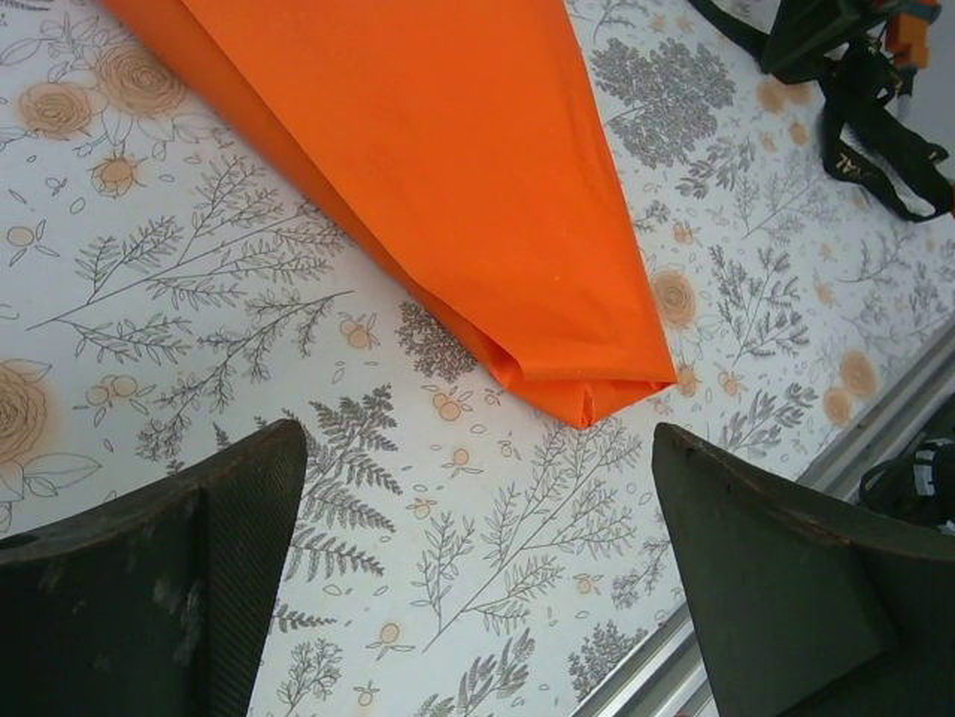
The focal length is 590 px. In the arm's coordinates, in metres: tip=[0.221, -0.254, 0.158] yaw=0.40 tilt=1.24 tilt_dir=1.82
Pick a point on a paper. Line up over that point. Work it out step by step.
Paper: at (434, 166)
Spot straight below the gripper: (356, 493)
Gap right in the image ≈ 0.020 m
Gap up in the image ≈ 0.160 m
Image right, in the arm's axes = (cos(yaw), sin(yaw)) = (cos(0.40), sin(0.40)) = (0.921, 0.389)
Image up, in the arm's axes = (-sin(yaw), cos(yaw)) = (-0.389, 0.921)
Move = gap right × image right + gap up × image up = 0.020 × (0.921, 0.389) + 0.160 × (-0.389, 0.921) = (-0.044, 0.155) m
New position = tip + move = (0.221, -0.254) + (-0.044, 0.155) = (0.177, -0.099) m
Distance to move = √((-0.044)² + 0.155²) = 0.161 m
Lined up already (within 0.02 m)? 0.161 ≥ 0.02, so no
